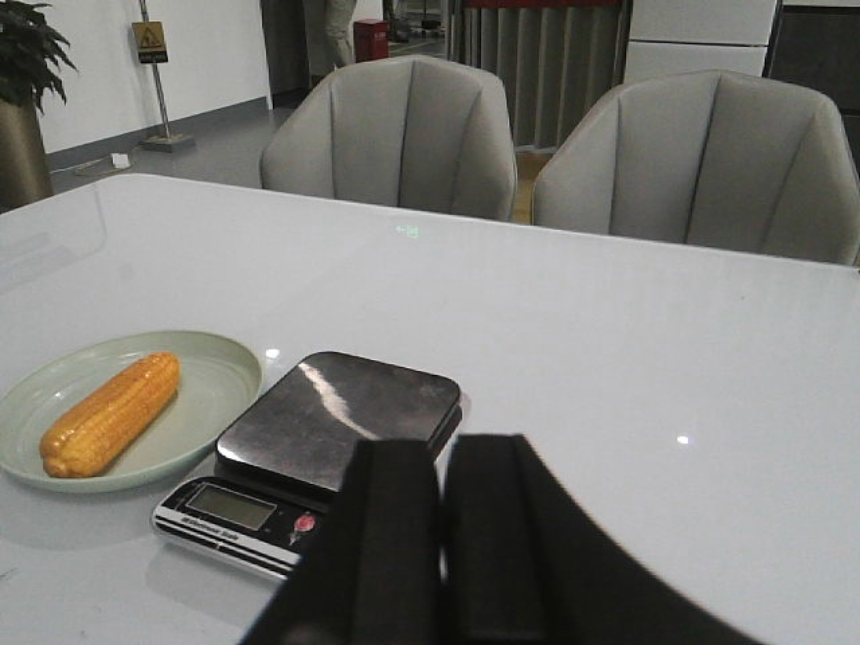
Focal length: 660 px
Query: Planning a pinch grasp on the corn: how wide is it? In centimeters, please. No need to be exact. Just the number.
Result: 4
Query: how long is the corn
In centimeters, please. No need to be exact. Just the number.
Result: 13
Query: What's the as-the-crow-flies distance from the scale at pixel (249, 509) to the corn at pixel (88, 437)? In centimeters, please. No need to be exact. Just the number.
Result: 13
